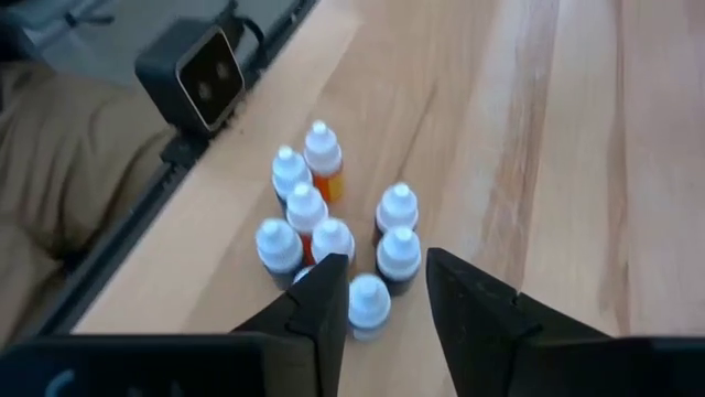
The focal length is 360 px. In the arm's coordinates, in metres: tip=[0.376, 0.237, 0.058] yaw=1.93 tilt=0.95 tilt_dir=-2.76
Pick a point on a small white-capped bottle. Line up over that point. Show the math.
Small white-capped bottle: pixel (370, 299)
Going straight down, the gripper lands at: (386, 284)
Error right in the picture ≈ -0.005 m
Error up in the picture ≈ -0.005 m
Picture right, in the arm's axes = (cos(yaw), sin(yaw)) = (cos(1.93), sin(1.93)) = (-0.352, 0.936)
Picture up, in the arm's axes = (-sin(yaw), cos(yaw)) = (-0.936, -0.352)
Move = error right * picture right + error up * picture up = -0.005 * (-0.352, 0.936) + (-0.005) * (-0.936, -0.352) = (0.006, -0.003) m
New position = tip + move = (0.376, 0.237) + (0.006, -0.003) = (0.382, 0.234) m
Length of the move = sqrt(0.006^2 + (-0.003)^2) = 0.007 m
Lined up already (within 0.02 m)? 0.007 < 0.02, so yes
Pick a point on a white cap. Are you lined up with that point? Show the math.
White cap: pixel (280, 247)
Going straight down, the gripper lands at: (386, 284)
Error right in the picture ≈ -0.039 m
Error up in the picture ≈ 0.016 m
Picture right, in the arm's axes = (cos(yaw), sin(yaw)) = (cos(1.93), sin(1.93)) = (-0.352, 0.936)
Picture up, in the arm's axes = (-sin(yaw), cos(yaw)) = (-0.936, -0.352)
Move = error right * picture right + error up * picture up = -0.039 * (-0.352, 0.936) + 0.016 * (-0.936, -0.352) = (-0.001, -0.042) m
New position = tip + move = (0.376, 0.237) + (-0.001, -0.042) = (0.375, 0.195) m
Length of the move = sqrt((-0.001)^2 + (-0.042)^2) = 0.042 m
Lined up (within 0.02 m)? 0.042 >= 0.02, so no
